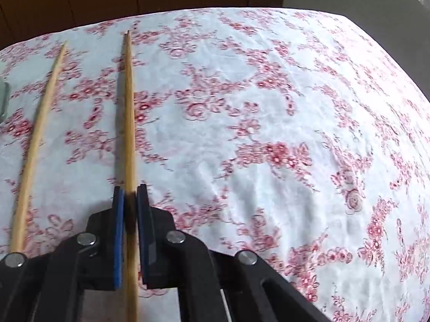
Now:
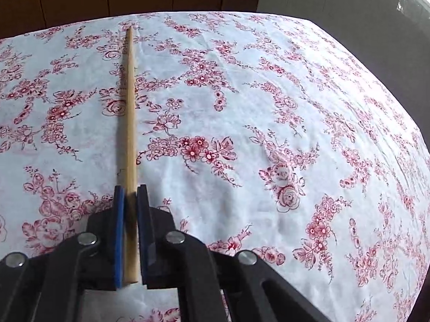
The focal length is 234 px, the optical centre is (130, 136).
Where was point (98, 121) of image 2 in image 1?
[181, 126]
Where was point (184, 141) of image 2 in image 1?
[268, 147]
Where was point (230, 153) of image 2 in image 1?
[307, 159]
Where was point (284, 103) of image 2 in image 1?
[341, 107]
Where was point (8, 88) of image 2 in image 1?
[68, 87]
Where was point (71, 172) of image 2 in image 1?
[163, 183]
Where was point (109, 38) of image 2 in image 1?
[168, 34]
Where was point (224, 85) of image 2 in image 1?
[290, 88]
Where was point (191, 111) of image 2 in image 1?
[267, 116]
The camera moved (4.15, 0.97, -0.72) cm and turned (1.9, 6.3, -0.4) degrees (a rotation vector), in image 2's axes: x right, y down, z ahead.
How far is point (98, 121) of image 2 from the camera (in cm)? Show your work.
Match in image 1: (181, 126)
Lens distortion: small
With the camera's turn undone = (181, 126) rotated by (-1.9, -6.3, 0.4) degrees = (155, 134)
Parallax in x = 155 - 98 = 57 px
Pixels from centre = 155 - 130 = 25 px
Depth = (focal length · move right - pixels from centre · move ahead) / parallax = (234 · 4.15 - 25 · (-0.72)) / 57 = (971.1 - (-18)) / 57 = 989.1 / 57 = 17.4 cm
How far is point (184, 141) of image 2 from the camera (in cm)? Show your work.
Match in image 1: (268, 147)
Lens distortion: too large to triangulate
Depth ≈ 15.7 cm
